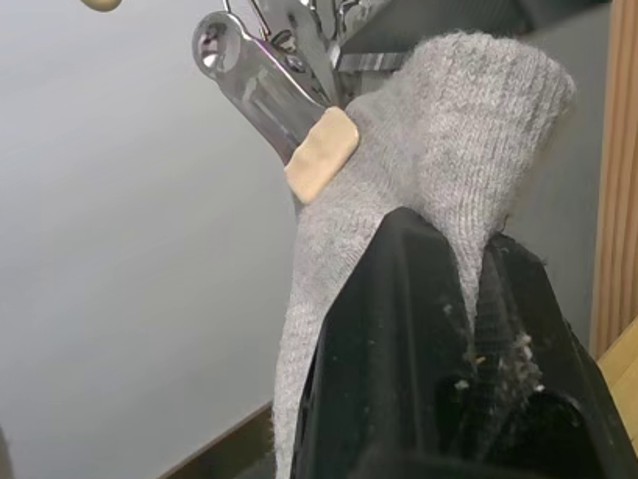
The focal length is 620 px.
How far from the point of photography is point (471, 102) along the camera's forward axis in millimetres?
86

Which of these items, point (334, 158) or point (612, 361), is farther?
point (612, 361)

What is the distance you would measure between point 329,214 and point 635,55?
349 mm

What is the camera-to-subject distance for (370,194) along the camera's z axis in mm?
109

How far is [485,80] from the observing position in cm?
8.7

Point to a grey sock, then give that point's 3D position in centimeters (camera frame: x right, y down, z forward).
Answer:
(450,149), at (1.8, -1.3, 8.4)

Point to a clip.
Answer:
(269,102)

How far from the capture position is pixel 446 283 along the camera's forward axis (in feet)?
0.23

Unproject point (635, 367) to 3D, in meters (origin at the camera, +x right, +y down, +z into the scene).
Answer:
(0.185, 0.076, 0.346)

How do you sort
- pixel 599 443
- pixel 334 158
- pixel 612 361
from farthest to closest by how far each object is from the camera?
pixel 612 361, pixel 334 158, pixel 599 443

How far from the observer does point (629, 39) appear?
1.217 feet

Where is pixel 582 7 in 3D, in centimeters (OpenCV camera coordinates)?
(6.0, -5.3, 13.1)

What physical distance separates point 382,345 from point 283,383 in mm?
61

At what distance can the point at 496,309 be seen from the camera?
0.07 meters

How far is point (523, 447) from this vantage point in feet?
0.20

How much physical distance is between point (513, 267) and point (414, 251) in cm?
1.3

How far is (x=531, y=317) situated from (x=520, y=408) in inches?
0.43

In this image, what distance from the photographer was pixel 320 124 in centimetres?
13.6

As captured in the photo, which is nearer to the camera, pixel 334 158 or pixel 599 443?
pixel 599 443
